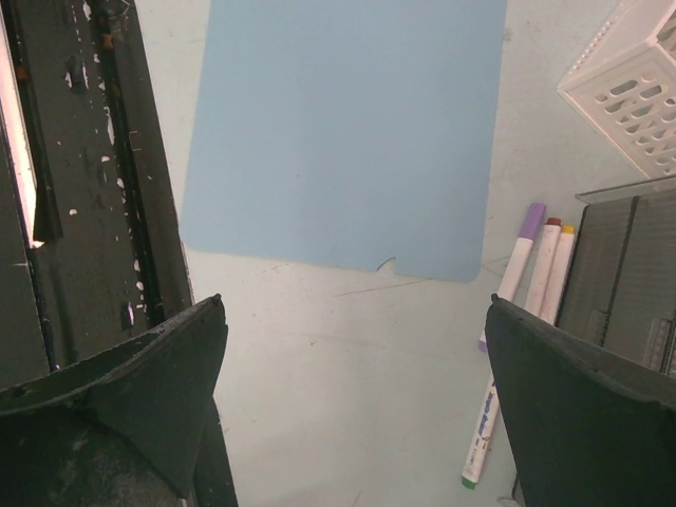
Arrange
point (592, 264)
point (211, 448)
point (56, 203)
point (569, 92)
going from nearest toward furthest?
point (56, 203) < point (211, 448) < point (592, 264) < point (569, 92)

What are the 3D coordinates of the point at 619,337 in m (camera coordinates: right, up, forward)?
(0.182, -0.054, 0.283)

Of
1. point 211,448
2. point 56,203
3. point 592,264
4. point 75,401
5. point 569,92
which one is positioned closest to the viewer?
point 75,401

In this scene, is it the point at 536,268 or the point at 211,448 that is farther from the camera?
the point at 536,268

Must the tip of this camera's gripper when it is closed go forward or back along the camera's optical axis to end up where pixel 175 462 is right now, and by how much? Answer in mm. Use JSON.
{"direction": "back", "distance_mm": 41}

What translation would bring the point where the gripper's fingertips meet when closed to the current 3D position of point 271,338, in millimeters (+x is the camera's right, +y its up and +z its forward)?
(-51, -42, 167)

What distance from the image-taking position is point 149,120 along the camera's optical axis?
30.5cm

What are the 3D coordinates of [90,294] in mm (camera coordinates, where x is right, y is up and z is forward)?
(-155, -26, 292)

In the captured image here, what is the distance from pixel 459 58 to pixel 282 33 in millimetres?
135

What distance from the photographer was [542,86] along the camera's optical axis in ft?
1.173

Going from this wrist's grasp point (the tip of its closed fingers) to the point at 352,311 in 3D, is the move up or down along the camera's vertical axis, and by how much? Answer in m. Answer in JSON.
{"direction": "down", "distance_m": 0.024}

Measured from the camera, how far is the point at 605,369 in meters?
0.085

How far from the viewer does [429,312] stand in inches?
13.29

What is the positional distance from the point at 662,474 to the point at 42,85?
351 mm

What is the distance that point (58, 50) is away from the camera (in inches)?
11.48

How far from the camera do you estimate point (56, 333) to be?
11.30 inches

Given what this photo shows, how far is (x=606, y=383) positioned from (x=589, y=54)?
36.3 cm

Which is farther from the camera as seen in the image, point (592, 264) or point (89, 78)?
point (592, 264)

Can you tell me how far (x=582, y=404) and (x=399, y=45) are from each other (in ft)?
1.023

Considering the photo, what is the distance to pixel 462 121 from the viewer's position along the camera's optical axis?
1.128 ft

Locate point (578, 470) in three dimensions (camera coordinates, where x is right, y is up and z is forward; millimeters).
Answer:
(46, -42, 84)

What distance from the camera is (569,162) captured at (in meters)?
0.361

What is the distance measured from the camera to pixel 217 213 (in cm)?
31.0

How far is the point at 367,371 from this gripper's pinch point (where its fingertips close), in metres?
0.192

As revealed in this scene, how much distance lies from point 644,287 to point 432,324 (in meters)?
0.141

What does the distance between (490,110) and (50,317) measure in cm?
33.8

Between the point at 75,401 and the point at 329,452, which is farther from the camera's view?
the point at 329,452
